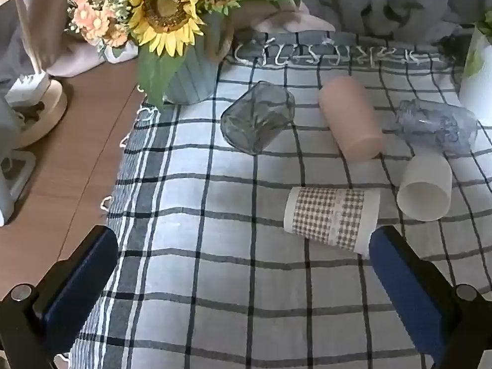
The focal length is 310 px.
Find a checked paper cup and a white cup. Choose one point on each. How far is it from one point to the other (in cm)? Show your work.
Checked paper cup: pixel (329, 215), depth ≈ 28.6 cm
White cup: pixel (425, 187), depth ≈ 30.1 cm
Offset in the image plane ≈ 12.4 cm
Depth offset = 30.1 − 28.6 = 1.5 cm
Total distance = √(offset in the image plane² + depth offset²) = √(12.4² + 1.5²) = 12.5 cm
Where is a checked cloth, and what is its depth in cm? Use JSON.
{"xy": [227, 301], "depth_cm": 28.2}
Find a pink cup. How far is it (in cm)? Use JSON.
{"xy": [350, 117], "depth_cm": 38.1}
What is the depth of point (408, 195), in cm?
32.3
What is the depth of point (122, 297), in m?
0.283
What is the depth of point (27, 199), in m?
0.380
